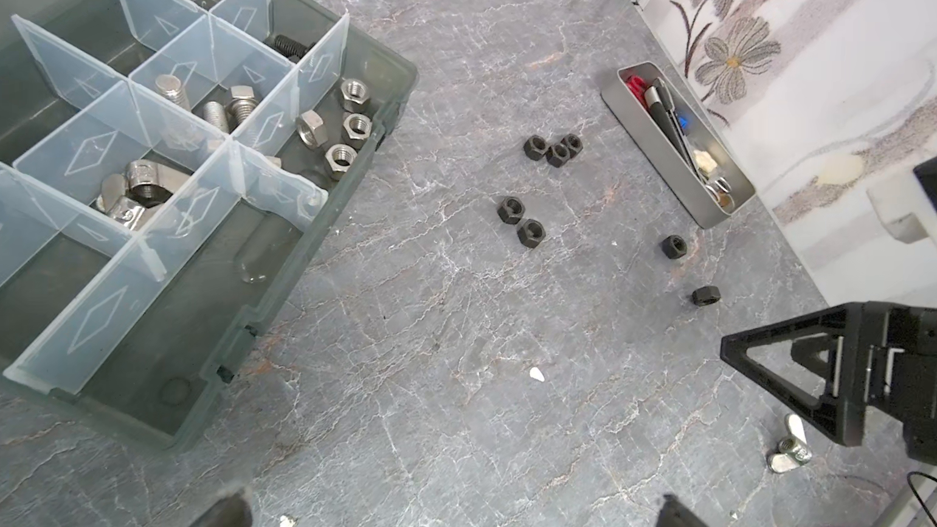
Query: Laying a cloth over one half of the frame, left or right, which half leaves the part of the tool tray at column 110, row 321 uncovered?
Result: right
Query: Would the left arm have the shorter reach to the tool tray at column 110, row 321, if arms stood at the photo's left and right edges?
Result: yes
